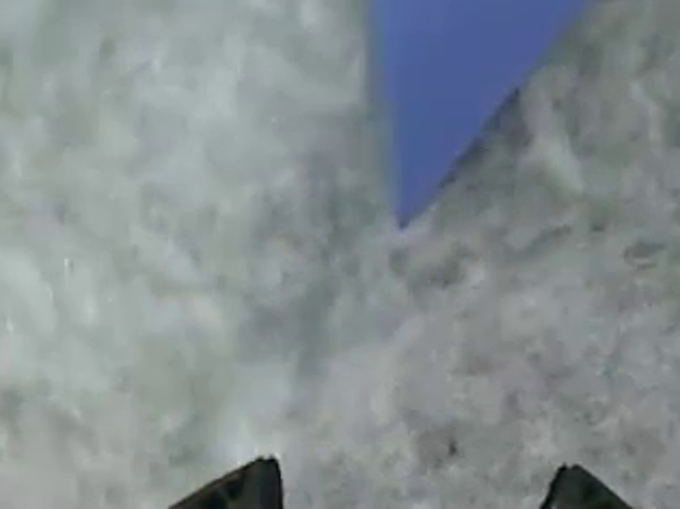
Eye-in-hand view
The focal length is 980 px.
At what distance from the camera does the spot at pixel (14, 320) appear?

15.3 centimeters

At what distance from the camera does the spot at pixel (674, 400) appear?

15.2 centimeters

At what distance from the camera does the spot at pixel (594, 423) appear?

15.3 centimeters

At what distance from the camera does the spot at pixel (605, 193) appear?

14.4 centimeters

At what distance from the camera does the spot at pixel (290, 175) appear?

14.5 centimeters

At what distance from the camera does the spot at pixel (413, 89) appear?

13.5 centimeters

